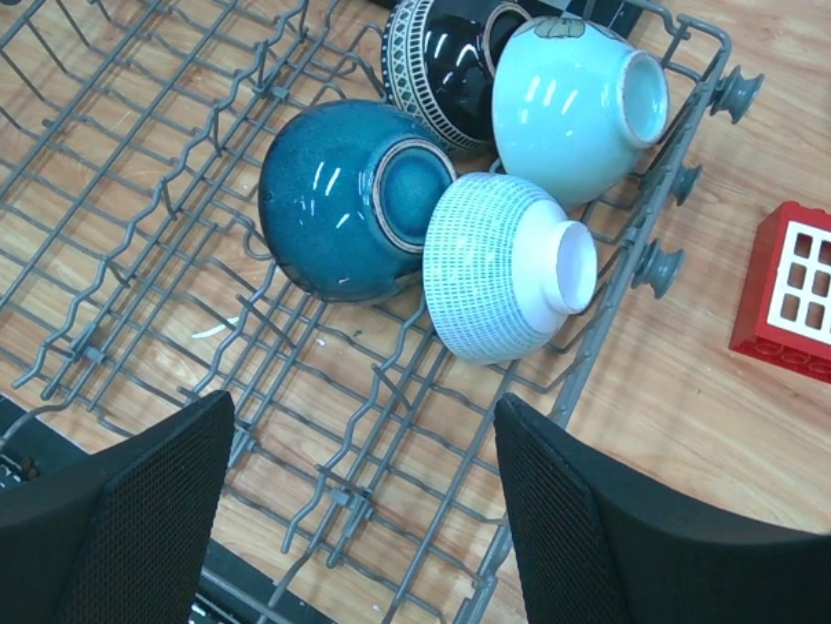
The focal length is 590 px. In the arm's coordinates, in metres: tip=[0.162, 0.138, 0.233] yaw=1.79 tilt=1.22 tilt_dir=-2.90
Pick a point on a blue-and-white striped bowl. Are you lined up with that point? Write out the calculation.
Blue-and-white striped bowl: at (495, 262)
Going straight down, the gripper lands at: (398, 489)
Error right in the picture ≈ 0.053 m
Error up in the picture ≈ 0.102 m
Picture right, in the arm's axes = (cos(yaw), sin(yaw)) = (cos(1.79), sin(1.79)) = (-0.217, 0.976)
Picture up, in the arm's axes = (-sin(yaw), cos(yaw)) = (-0.976, -0.217)
Move = error right * picture right + error up * picture up = 0.053 * (-0.217, 0.976) + 0.102 * (-0.976, -0.217) = (-0.111, 0.030) m
New position = tip + move = (0.162, 0.138) + (-0.111, 0.030) = (0.051, 0.168) m
Distance to move = sqrt((-0.111)^2 + 0.030^2) = 0.115 m
Lined up (within 0.02 m)? 0.115 >= 0.02, so no
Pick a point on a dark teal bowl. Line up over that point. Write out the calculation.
Dark teal bowl: at (337, 193)
Going straight down, the gripper lands at: (398, 489)
Error right in the picture ≈ -0.026 m
Error up in the picture ≈ 0.136 m
Picture right, in the arm's axes = (cos(yaw), sin(yaw)) = (cos(1.79), sin(1.79)) = (-0.217, 0.976)
Picture up, in the arm's axes = (-sin(yaw), cos(yaw)) = (-0.976, -0.217)
Move = error right * picture right + error up * picture up = -0.026 * (-0.217, 0.976) + 0.136 * (-0.976, -0.217) = (-0.127, -0.055) m
New position = tip + move = (0.162, 0.138) + (-0.127, -0.055) = (0.035, 0.083) m
Distance to move = sqrt((-0.127)^2 + (-0.055)^2) = 0.138 m
Lined up already (within 0.02 m)? 0.138 >= 0.02, so no
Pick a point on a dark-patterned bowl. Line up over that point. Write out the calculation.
Dark-patterned bowl: at (440, 68)
Going straight down, the gripper lands at: (398, 489)
Error right in the picture ≈ 0.030 m
Error up in the picture ≈ 0.230 m
Picture right, in the arm's axes = (cos(yaw), sin(yaw)) = (cos(1.79), sin(1.79)) = (-0.217, 0.976)
Picture up, in the arm's axes = (-sin(yaw), cos(yaw)) = (-0.976, -0.217)
Move = error right * picture right + error up * picture up = 0.030 * (-0.217, 0.976) + 0.230 * (-0.976, -0.217) = (-0.231, -0.021) m
New position = tip + move = (0.162, 0.138) + (-0.231, -0.021) = (-0.069, 0.117) m
Distance to move = sqrt((-0.231)^2 + (-0.021)^2) = 0.232 m
Lined up already (within 0.02 m)? 0.232 >= 0.02, so no
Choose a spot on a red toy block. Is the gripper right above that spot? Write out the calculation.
Red toy block: at (812, 288)
Going straight down, the gripper lands at: (398, 489)
Error right in the picture ≈ 0.254 m
Error up in the picture ≈ 0.114 m
Picture right, in the arm's axes = (cos(yaw), sin(yaw)) = (cos(1.79), sin(1.79)) = (-0.217, 0.976)
Picture up, in the arm's axes = (-sin(yaw), cos(yaw)) = (-0.976, -0.217)
Move = error right * picture right + error up * picture up = 0.254 * (-0.217, 0.976) + 0.114 * (-0.976, -0.217) = (-0.166, 0.223) m
New position = tip + move = (0.162, 0.138) + (-0.166, 0.223) = (-0.004, 0.361) m
Distance to move = sqrt((-0.166)^2 + 0.223^2) = 0.278 m
Lined up (within 0.02 m)? 0.278 >= 0.02, so no
